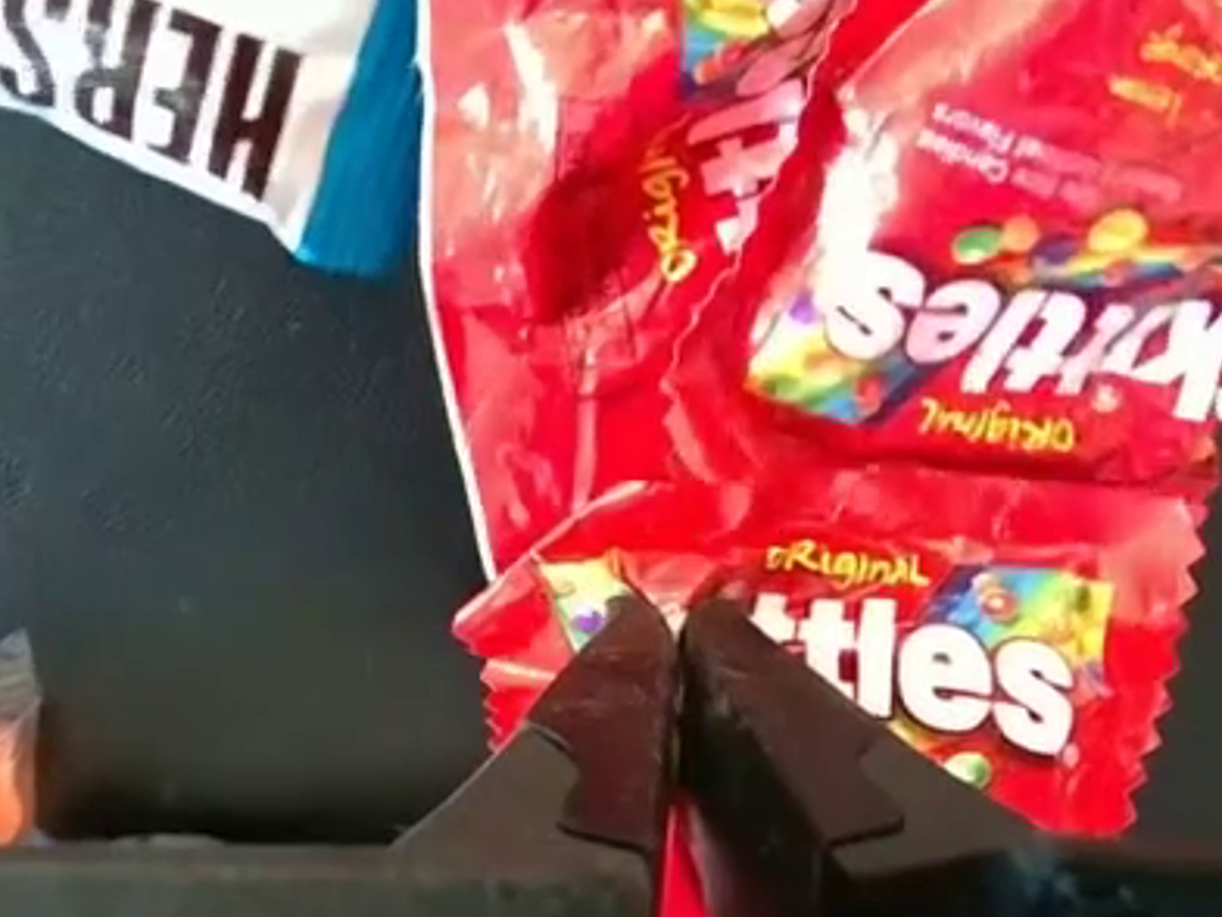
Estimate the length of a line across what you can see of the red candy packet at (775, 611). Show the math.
Actual size ≈ 7.5 cm
Opposite edges: (508, 571), (1171, 671)
Size in pixels = sqrt((1171 - 508)^2 + (671 - 571)^2) = 670 px
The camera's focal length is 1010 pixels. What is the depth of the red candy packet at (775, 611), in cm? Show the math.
Depth = focal length * actual size / size in pixels = 1010 * 7.5 / 670 = 11.3 cm
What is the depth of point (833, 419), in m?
0.106
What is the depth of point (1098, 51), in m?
0.093
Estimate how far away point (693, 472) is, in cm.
10.7
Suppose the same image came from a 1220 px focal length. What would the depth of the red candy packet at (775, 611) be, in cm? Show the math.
Depth = focal length * actual size / size in pixels = 1220 * 7.5 / 670 = 13.7 cm
